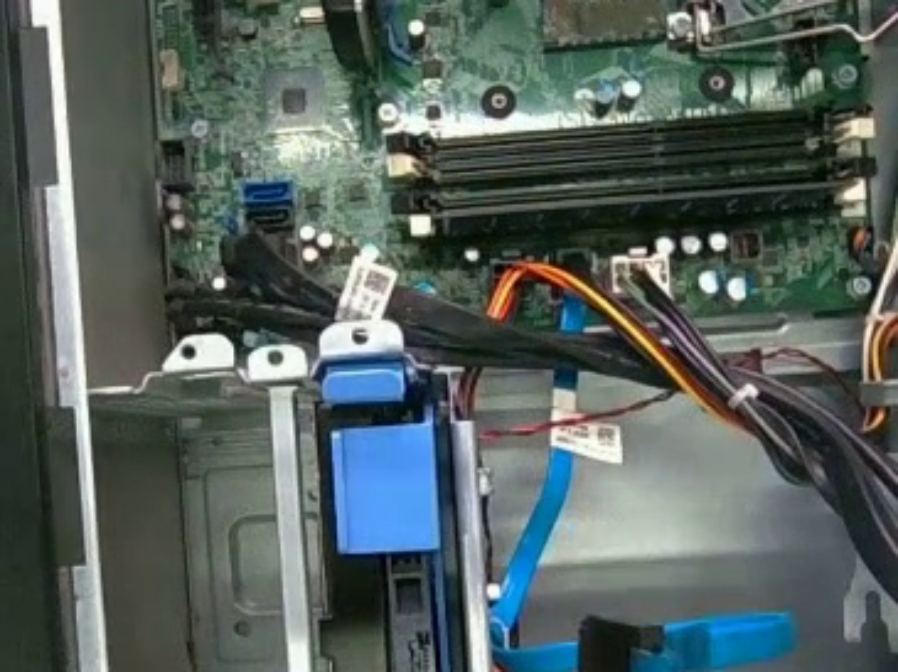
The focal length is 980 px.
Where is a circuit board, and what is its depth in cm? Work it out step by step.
Location: (520, 16)
Edges: (161, 86), (867, 86)
Size in pixels = 867 - 161 = 706 px
True size: about 24.3 cm
Distance = focal length * true size / size in pixels = 980 * 24.3 / 706 = 33.7 cm
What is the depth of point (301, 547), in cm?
20.6
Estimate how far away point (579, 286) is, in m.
0.294
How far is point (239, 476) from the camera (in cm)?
35.8
